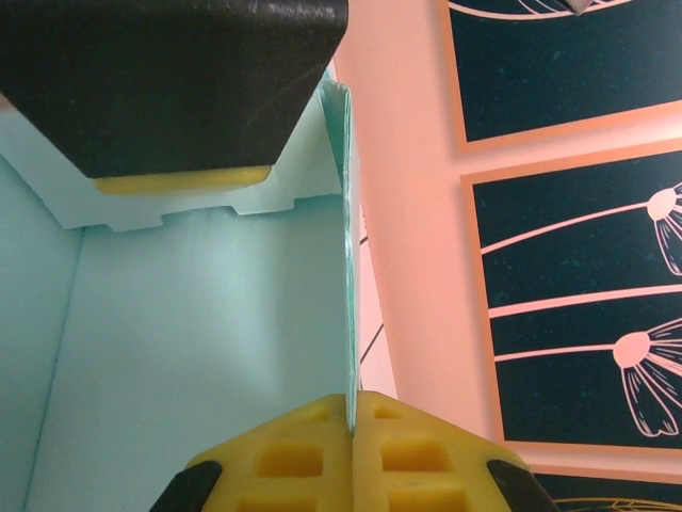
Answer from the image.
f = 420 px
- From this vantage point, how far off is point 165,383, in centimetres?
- 15.3 centimetres.
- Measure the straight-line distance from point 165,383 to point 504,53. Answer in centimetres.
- 40.9 centimetres.
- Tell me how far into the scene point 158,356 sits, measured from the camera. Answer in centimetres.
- 15.6 centimetres.
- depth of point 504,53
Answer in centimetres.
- 39.8 centimetres.
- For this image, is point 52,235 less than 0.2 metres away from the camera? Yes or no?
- Yes.
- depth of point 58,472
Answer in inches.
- 5.9 inches.
